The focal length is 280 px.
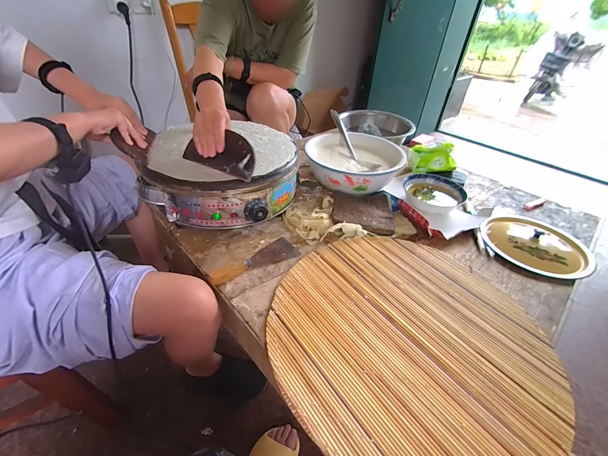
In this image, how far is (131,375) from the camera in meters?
0.87

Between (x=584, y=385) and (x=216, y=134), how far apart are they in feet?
4.12

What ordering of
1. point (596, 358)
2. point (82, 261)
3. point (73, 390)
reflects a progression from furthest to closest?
1. point (596, 358)
2. point (73, 390)
3. point (82, 261)

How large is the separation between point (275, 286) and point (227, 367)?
1.496 feet

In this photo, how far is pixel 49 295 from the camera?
1.444 feet

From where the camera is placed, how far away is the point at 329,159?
0.86 meters

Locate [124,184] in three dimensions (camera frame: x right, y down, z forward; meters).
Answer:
(-0.557, -0.135, 0.870)

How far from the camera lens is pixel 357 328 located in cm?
47.4

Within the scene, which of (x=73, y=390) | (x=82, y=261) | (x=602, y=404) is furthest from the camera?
(x=602, y=404)

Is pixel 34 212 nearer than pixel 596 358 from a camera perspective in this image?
Yes

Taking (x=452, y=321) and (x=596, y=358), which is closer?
(x=452, y=321)

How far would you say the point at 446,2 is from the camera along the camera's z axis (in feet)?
6.01

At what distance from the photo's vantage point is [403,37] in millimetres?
1764

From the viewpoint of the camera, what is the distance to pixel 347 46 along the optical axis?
2.12m

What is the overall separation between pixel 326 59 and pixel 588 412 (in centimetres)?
235.8

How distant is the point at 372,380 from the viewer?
1.339 feet

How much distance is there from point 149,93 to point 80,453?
144.7 cm

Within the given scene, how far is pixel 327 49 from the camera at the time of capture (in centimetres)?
211.4

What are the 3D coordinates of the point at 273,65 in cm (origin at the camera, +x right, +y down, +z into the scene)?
(-11.0, -57.8, 99.8)

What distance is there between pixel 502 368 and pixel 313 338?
0.952 feet

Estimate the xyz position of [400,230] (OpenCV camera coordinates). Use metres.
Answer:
(0.239, 0.007, 0.700)

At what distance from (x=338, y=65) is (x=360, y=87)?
249mm

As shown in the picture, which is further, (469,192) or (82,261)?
(469,192)
